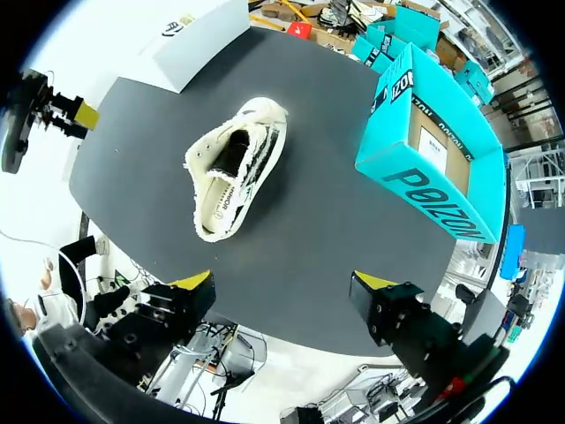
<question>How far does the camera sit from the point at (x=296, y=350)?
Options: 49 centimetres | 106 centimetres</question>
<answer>106 centimetres</answer>
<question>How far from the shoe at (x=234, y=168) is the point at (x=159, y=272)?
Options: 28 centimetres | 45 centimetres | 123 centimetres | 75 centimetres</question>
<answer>28 centimetres</answer>
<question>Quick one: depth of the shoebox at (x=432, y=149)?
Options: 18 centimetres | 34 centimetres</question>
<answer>34 centimetres</answer>
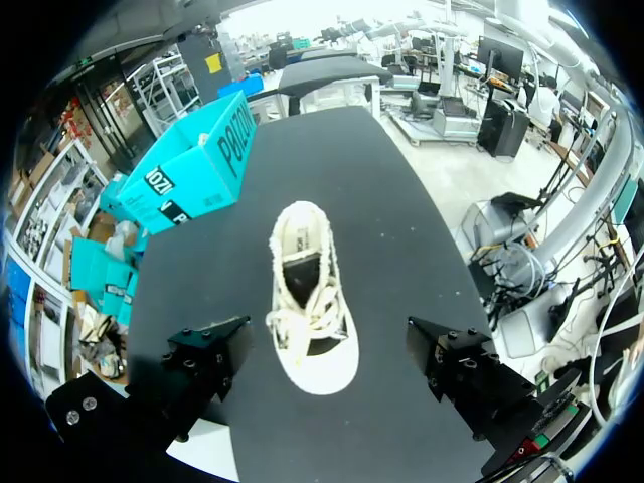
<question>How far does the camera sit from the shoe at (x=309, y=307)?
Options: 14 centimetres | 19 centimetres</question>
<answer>19 centimetres</answer>
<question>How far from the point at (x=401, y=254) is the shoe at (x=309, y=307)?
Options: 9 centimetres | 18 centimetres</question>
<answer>18 centimetres</answer>
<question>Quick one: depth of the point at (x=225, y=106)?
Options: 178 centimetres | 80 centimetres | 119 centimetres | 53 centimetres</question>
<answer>53 centimetres</answer>
